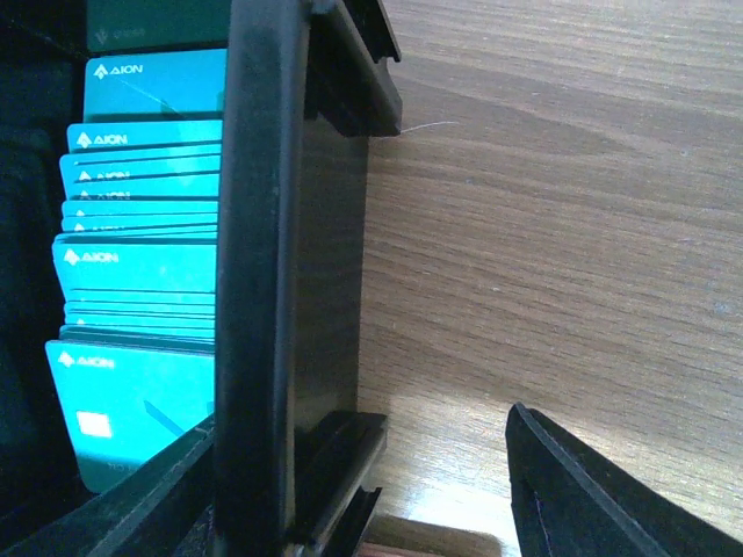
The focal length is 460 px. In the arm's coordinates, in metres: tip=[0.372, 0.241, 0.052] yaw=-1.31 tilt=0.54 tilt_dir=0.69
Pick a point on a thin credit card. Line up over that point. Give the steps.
Thin credit card: pixel (168, 86)
Spot straight below the gripper: (375, 436)
Error right in the image: about -0.068 m
Error up in the image: about 0.093 m
Image right, in the arm's axes = (cos(yaw), sin(yaw)) = (cos(-1.31), sin(-1.31)) = (0.258, -0.966)
Image up, in the arm's axes = (-sin(yaw), cos(yaw)) = (0.966, 0.258)
Move = error right * image right + error up * image up = -0.068 * (0.258, -0.966) + 0.093 * (0.966, 0.258) = (0.072, 0.090) m
Goal = tip + move = (0.372, 0.241) + (0.072, 0.090) = (0.444, 0.331) m
Length of the move = sqrt(0.072^2 + 0.090^2) = 0.115 m
Lined up to begin with (within 0.02 m)? 0.115 >= 0.02, so no
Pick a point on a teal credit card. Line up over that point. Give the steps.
Teal credit card: pixel (130, 400)
Spot straight below the gripper: (375, 436)
Error right in the image: about -0.078 m
Error up in the image: about 0.000 m
Image right, in the arm's axes = (cos(yaw), sin(yaw)) = (cos(-1.31), sin(-1.31)) = (0.258, -0.966)
Image up, in the arm's axes = (-sin(yaw), cos(yaw)) = (0.966, 0.258)
Move = error right * image right + error up * image up = -0.078 * (0.258, -0.966) + 0.000 * (0.966, 0.258) = (-0.020, 0.075) m
Goal = tip + move = (0.372, 0.241) + (-0.020, 0.075) = (0.352, 0.316) m
Length of the move = sqrt((-0.020)^2 + 0.075^2) = 0.078 m
Lined up to begin with (within 0.02 m)? 0.078 >= 0.02, so no
